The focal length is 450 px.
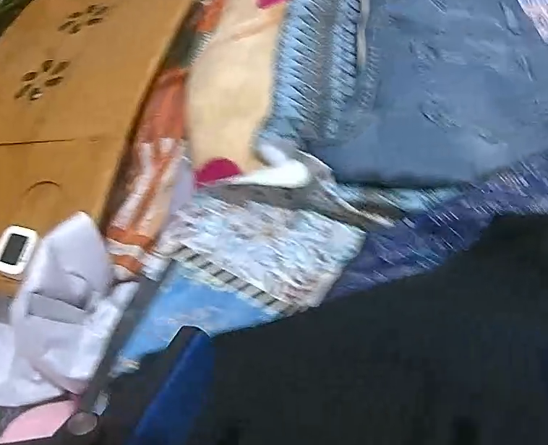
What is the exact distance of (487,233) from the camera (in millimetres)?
230

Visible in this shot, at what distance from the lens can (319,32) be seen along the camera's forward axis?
44.1cm

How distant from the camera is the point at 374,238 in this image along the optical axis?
28.5 centimetres

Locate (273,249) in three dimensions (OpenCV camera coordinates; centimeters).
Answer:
(0.0, 1.8, 30.5)

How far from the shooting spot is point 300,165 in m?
0.299

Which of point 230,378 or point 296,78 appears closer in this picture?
point 230,378

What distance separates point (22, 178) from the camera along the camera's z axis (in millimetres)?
395

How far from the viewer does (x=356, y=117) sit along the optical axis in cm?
36.5

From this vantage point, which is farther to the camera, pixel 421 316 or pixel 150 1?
pixel 150 1

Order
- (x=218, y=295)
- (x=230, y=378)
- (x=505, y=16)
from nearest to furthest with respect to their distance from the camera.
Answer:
(x=230, y=378) < (x=218, y=295) < (x=505, y=16)

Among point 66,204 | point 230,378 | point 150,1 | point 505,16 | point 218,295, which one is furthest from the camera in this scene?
point 150,1

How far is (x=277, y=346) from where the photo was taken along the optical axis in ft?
0.728

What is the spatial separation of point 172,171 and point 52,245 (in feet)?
0.494

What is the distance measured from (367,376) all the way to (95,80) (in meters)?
0.435

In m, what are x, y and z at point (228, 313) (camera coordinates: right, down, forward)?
(-0.031, 0.058, 0.284)

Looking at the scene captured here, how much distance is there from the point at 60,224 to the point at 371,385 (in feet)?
0.973

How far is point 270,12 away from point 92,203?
11.05 inches

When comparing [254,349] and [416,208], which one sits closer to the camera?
[254,349]

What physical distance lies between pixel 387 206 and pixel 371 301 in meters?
0.114

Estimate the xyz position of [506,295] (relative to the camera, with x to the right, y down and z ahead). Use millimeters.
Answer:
(111, 36, 193)

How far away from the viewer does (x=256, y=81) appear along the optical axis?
39.3cm

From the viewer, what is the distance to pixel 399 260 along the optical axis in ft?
0.882

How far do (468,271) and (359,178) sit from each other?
0.430 ft
